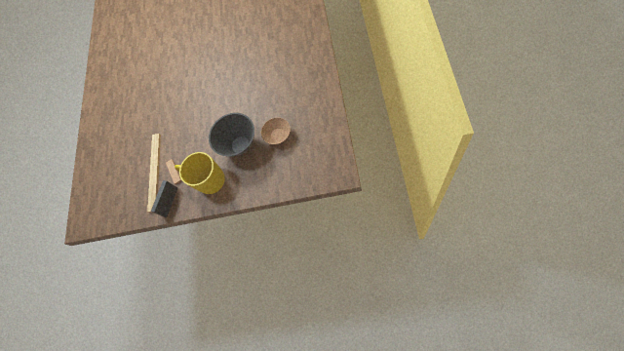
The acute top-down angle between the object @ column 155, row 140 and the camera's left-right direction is 84 degrees.
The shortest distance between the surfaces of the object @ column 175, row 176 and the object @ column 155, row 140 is 0.025 m.
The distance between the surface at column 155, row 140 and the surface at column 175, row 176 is 0.143 m.
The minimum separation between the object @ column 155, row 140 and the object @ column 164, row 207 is 0.024 m.
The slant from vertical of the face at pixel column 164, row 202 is 1 degree.
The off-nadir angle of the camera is 24 degrees.
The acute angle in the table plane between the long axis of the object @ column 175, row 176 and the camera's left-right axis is 61 degrees.
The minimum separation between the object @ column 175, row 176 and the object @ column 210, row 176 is 0.026 m.
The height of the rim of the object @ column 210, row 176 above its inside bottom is 0.082 m.
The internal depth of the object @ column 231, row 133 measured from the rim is 0.066 m.
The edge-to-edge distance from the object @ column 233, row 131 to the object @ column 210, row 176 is 0.017 m.
